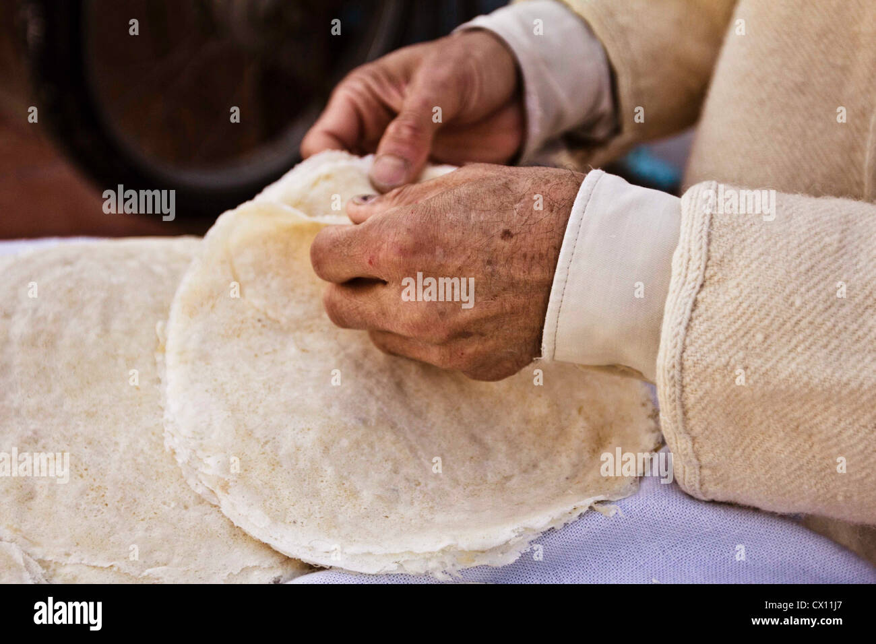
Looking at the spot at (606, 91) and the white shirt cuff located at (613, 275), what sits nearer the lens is the white shirt cuff located at (613, 275).
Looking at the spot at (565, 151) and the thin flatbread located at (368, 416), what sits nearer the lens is the thin flatbread located at (368, 416).
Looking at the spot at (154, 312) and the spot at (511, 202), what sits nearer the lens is the spot at (511, 202).
